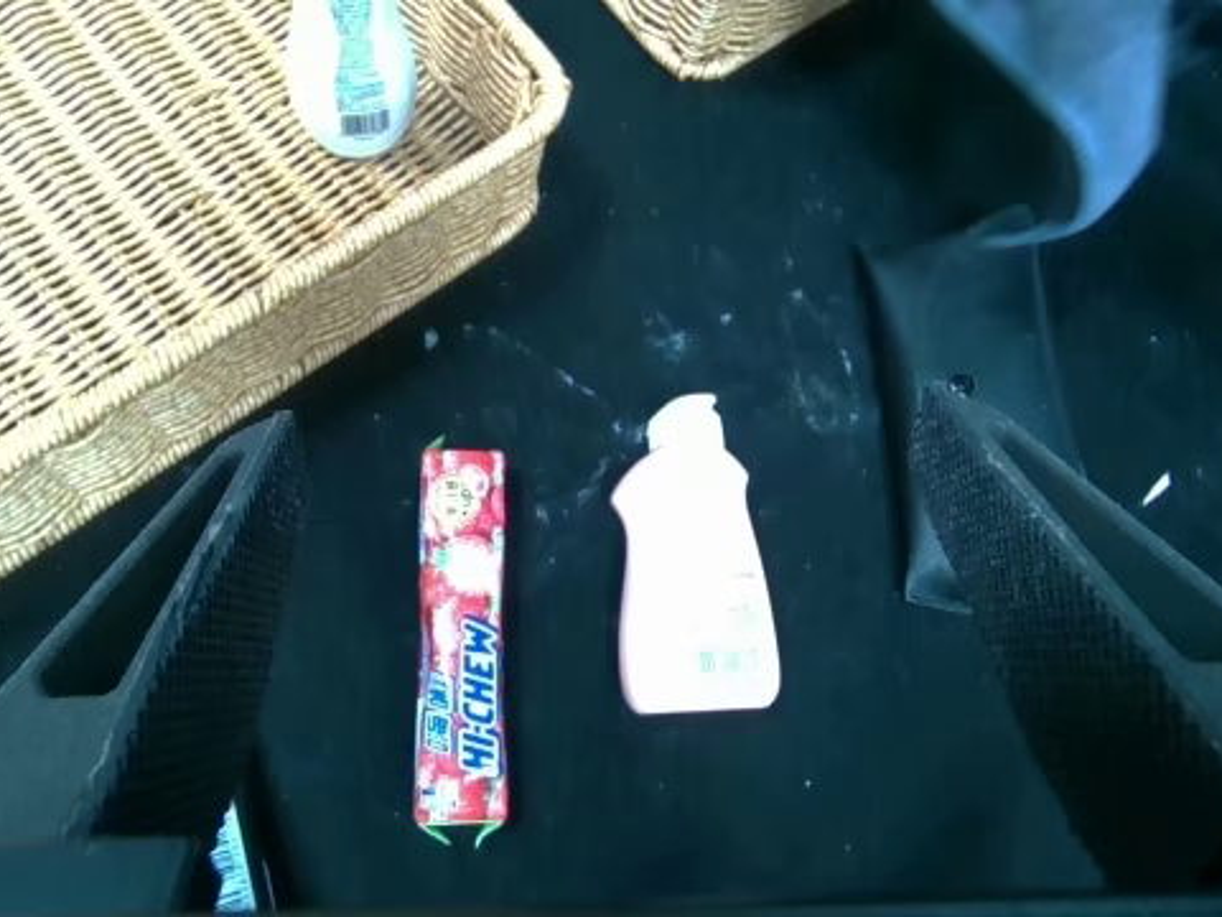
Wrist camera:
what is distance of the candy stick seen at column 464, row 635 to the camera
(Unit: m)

0.277 m

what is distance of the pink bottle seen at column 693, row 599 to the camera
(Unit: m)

0.281 m

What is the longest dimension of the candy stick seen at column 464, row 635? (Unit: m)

0.125 m

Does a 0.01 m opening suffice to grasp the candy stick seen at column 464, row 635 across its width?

No

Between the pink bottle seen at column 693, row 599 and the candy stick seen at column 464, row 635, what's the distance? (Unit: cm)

7.9 cm

